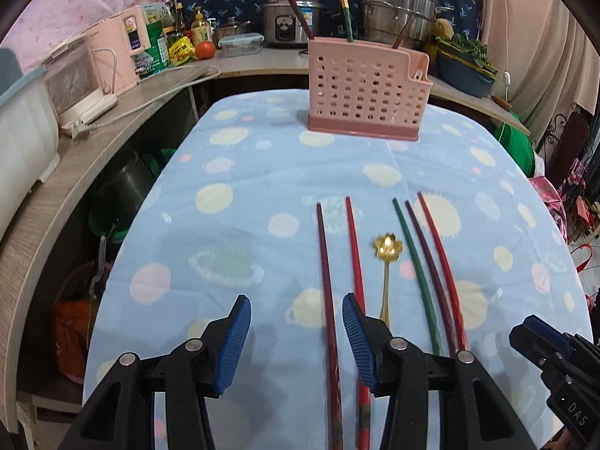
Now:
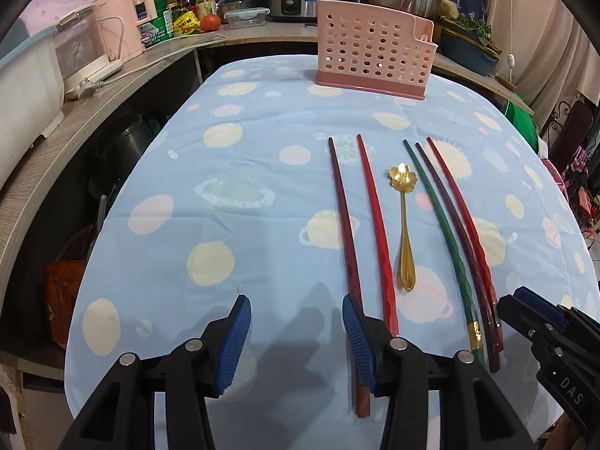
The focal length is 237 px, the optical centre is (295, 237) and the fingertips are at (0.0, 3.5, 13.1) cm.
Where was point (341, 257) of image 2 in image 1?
[322, 335]
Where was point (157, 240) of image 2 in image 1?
[158, 312]
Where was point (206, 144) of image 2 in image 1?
[198, 208]
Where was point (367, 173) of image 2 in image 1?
[353, 243]
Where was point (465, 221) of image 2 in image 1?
[447, 287]
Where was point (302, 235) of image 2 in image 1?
[288, 314]
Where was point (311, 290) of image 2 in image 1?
[295, 364]
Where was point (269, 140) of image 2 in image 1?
[258, 206]
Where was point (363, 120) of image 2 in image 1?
[353, 178]
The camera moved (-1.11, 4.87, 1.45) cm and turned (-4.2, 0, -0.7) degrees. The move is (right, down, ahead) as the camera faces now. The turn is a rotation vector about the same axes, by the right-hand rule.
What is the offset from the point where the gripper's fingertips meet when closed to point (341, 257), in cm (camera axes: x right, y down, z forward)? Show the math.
Match in image 1: (322, 335)
Lens distortion: too large to triangulate
Estimated depth ~ 15.9 cm
Right of the camera = (x - centre x) * depth / focal length = (341 - 295) * 15.9 / 237 = 3.1 cm
Down from the camera = (y - centre y) * depth / focal length = (257 - 237) * 15.9 / 237 = 1.3 cm
Offset = (right, down, depth) - fingertips = (3.1, 1.3, 15.9) - (0.0, 3.5, 13.1) = (3.1, -2.2, 2.8) cm
Between the fingers? no
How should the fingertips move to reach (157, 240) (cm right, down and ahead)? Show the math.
Match in image 1: (158, 312)
Lens distortion: too large to triangulate
Estimated depth ~ 16.7 cm
Right of the camera ~ -11.0 cm
Down from the camera ~ 0.3 cm
Offset = (right, down, depth) - fingertips = (-11.0, 0.3, 16.7) - (0.0, 3.5, 13.1) = (-11.0, -3.2, 3.6) cm
Between the fingers? no
